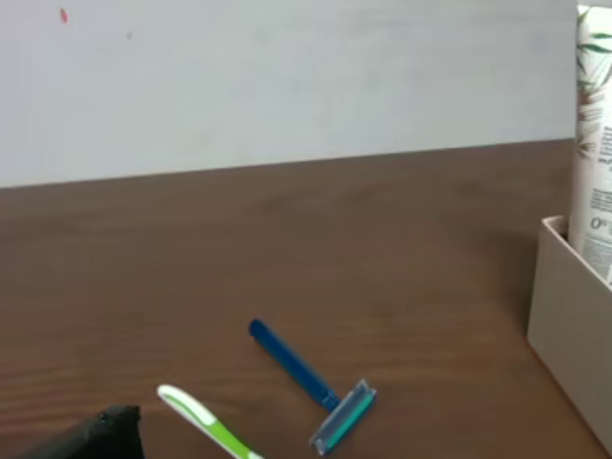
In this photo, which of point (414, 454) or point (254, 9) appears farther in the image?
point (254, 9)

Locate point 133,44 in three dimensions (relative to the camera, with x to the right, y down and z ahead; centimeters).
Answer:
(-16.2, -17.7, 55.6)

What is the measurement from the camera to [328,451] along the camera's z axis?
0.948 ft

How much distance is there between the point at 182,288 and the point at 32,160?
285 millimetres

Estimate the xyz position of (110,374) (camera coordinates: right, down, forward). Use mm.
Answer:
(-120, 91, 363)

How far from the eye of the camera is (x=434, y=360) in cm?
33.5

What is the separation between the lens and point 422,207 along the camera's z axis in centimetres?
50.2

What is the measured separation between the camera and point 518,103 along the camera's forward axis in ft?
1.924

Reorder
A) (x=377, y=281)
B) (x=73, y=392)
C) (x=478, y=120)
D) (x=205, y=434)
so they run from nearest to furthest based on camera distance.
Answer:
(x=205, y=434)
(x=73, y=392)
(x=377, y=281)
(x=478, y=120)

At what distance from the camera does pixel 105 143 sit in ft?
1.995

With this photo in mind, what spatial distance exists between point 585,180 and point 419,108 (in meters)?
0.357

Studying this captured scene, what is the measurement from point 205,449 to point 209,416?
0.017 metres

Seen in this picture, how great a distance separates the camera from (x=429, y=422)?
11.63 inches

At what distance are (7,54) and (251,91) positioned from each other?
22.4cm

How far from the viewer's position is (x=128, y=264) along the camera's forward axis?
1.551 feet

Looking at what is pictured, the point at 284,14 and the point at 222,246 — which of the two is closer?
the point at 222,246

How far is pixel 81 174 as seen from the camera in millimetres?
625

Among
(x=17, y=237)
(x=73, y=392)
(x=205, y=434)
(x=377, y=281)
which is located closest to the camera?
(x=205, y=434)

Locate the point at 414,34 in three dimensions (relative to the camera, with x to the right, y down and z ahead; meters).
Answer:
(0.111, -0.199, 0.550)

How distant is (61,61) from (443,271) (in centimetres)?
41.6

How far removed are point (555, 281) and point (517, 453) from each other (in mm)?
94

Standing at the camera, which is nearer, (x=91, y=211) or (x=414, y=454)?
(x=414, y=454)

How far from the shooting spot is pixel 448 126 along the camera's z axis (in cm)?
60.0
